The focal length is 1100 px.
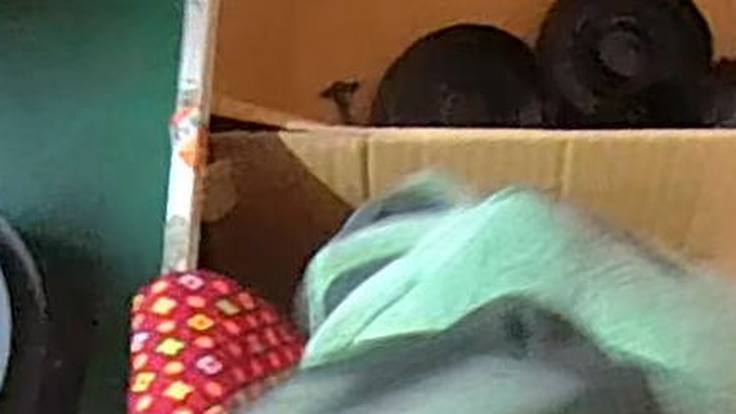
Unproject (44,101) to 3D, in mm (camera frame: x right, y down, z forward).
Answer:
(-132, -43, 444)

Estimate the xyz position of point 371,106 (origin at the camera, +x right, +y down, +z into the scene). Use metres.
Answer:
(0.003, -0.076, 0.830)

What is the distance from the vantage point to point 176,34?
45.0cm

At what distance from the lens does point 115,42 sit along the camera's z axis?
45.0 centimetres

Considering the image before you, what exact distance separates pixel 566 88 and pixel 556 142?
0.33 metres

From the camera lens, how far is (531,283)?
0.20 meters

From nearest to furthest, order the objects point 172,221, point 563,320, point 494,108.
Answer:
point 563,320
point 172,221
point 494,108

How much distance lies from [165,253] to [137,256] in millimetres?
11

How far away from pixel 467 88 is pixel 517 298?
618mm

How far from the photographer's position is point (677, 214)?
49.0cm

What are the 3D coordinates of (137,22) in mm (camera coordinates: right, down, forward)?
(-96, -76, 452)

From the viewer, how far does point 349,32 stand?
847 millimetres

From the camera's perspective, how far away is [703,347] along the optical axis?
0.20 metres

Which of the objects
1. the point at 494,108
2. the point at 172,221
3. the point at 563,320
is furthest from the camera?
the point at 494,108

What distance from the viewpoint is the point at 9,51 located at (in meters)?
0.45

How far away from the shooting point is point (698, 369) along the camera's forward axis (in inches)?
7.68

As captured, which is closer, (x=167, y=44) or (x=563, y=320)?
(x=563, y=320)

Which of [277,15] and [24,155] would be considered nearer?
[24,155]

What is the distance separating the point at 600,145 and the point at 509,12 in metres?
0.38

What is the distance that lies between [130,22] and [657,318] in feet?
1.01

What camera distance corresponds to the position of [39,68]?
1.471 feet

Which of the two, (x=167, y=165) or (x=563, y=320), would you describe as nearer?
(x=563, y=320)

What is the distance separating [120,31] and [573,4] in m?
0.45
